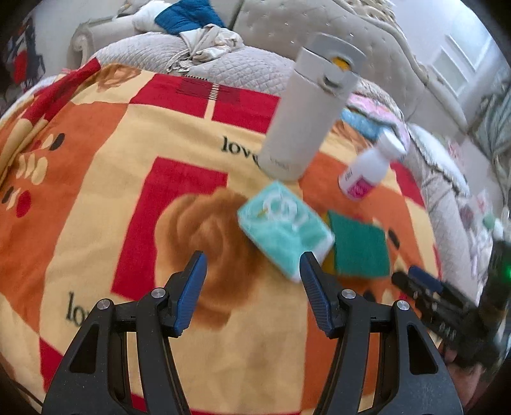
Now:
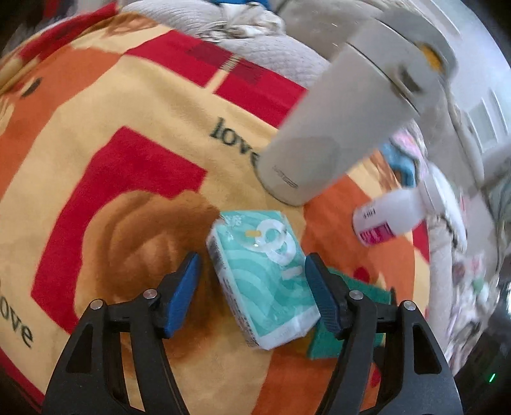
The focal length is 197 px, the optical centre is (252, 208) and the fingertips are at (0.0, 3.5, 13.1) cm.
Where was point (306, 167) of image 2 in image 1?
[290, 154]
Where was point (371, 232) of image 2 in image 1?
[354, 188]
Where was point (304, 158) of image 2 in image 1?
[287, 148]
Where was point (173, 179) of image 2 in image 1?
[207, 183]
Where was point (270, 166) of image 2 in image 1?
[268, 160]
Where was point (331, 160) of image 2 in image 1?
[303, 144]
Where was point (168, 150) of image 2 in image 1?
[196, 166]
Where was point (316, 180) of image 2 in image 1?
[300, 161]
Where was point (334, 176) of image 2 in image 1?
[312, 155]
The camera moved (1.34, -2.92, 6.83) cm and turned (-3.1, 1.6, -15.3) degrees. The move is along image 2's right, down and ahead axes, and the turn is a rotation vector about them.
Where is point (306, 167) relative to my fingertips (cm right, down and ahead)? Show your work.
Same point in image 1: (290, 154)
Lens distortion: too large to triangulate
Depth: about 13.1 cm
Right of the camera: about 3.7 cm
Down from the camera: about -2.9 cm
Offset = (right, down, depth) - fingertips = (3.7, -2.9, 13.1) - (0.0, 3.5, 13.1) = (3.7, -6.4, 0.0) cm
Would closing now pinch that exact spot? no
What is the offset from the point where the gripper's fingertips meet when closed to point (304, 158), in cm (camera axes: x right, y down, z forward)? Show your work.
Same point in image 1: (287, 148)
Lens distortion: too large to triangulate
Depth: about 12.7 cm
Right of the camera: about 3.5 cm
Down from the camera: about -3.4 cm
Offset = (right, down, depth) - fingertips = (3.5, -3.4, 12.7) - (0.0, 3.5, 13.1) = (3.5, -6.9, -0.4) cm
Would closing now pinch that exact spot? no
